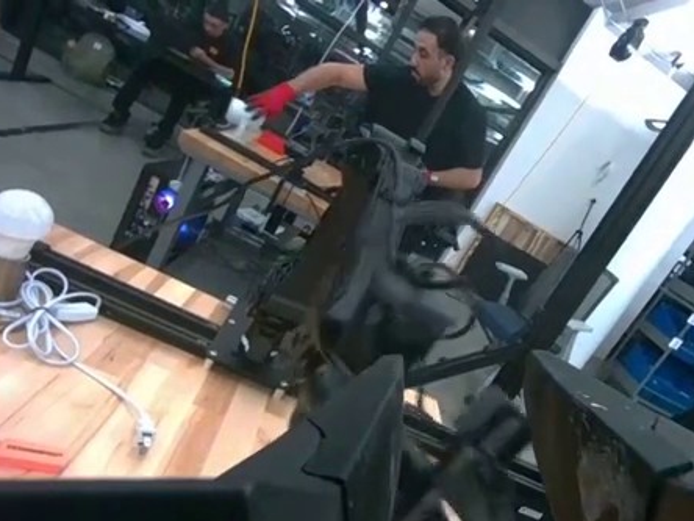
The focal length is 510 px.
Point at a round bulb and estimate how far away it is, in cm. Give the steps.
Pixel: (19, 211)
Endpoints: (20, 190), (20, 258)
Size in the image = 258 − 190 = 68 px
Actual size ≈ 7.7 cm
Distance from the camera = focal length × actual size ÷ size in the image = 510 × 7.7 ÷ 68 = 57.8 cm
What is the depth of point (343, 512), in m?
0.06
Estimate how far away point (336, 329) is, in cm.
37.6
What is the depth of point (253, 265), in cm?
279.3
